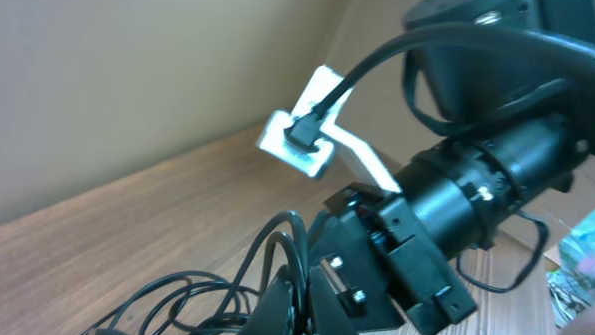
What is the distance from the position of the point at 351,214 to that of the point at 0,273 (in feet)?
1.44

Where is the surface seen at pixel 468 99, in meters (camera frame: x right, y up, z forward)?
(0.085, 0.034, 0.159)

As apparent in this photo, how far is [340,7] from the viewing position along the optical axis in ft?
2.85

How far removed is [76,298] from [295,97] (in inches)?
28.61

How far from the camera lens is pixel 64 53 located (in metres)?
0.37

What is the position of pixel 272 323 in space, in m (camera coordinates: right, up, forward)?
(-0.005, -0.030, 0.062)

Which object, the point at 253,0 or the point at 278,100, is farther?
the point at 278,100

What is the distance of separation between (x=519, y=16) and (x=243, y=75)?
60.5cm

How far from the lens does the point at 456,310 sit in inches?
5.49

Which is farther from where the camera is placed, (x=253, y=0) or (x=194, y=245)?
(x=253, y=0)

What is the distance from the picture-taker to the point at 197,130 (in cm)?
66.5

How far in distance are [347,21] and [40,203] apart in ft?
2.61

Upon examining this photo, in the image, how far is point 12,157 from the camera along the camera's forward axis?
39.3 cm

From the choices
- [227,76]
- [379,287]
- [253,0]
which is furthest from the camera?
[227,76]

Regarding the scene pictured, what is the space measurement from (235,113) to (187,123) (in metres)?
0.14

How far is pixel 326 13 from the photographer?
82.1cm

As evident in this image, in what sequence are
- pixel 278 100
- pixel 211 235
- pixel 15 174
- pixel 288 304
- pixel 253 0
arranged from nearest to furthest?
pixel 288 304 → pixel 15 174 → pixel 211 235 → pixel 253 0 → pixel 278 100

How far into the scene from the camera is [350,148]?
16.3cm

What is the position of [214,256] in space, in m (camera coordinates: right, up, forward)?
(-0.125, -0.135, 0.492)

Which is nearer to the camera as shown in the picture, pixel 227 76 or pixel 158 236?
pixel 158 236

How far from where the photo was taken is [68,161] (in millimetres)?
460

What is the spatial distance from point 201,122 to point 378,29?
0.53 m

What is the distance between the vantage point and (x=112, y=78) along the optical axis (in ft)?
1.45
